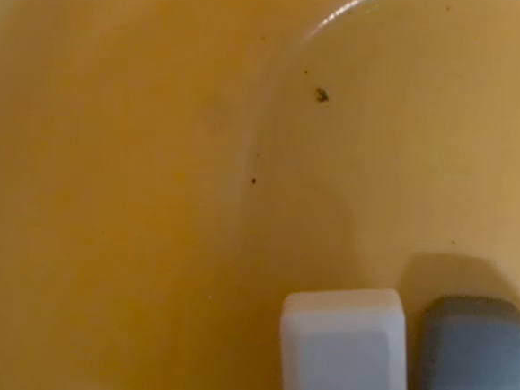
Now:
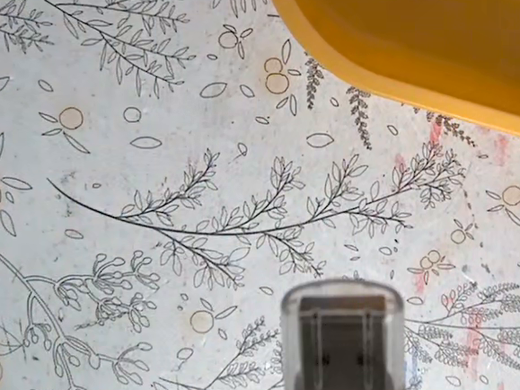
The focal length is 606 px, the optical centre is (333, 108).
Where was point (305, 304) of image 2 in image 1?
moved
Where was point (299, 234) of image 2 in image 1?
out of view
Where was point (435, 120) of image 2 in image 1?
out of view
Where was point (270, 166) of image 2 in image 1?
out of view
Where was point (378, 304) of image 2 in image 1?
moved
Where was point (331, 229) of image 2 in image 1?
out of view
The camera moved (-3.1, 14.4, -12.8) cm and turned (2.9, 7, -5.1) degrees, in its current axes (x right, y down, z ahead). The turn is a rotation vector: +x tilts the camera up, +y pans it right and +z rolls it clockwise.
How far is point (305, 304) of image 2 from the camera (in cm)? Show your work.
Match in image 1: it moved, so can't triangulate
Depth: about 8.1 cm
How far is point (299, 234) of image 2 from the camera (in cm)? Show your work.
Match in image 1: out of view, so can't triangulate
Depth: about 23.8 cm
